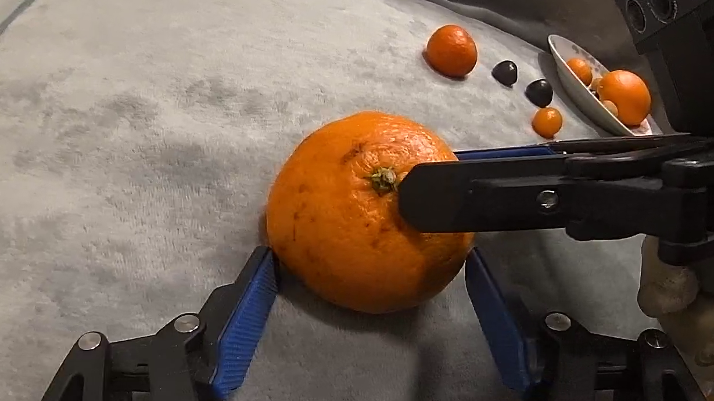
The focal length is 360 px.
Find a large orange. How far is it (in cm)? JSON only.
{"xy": [336, 228], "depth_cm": 9.7}
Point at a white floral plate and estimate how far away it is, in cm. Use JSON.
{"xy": [588, 105], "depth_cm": 32.3}
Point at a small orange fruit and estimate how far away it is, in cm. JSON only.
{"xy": [449, 50], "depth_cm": 24.7}
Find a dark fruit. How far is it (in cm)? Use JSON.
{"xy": [507, 73], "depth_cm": 28.8}
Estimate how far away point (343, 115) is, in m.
0.185
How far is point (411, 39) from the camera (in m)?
0.276
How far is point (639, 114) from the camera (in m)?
0.331
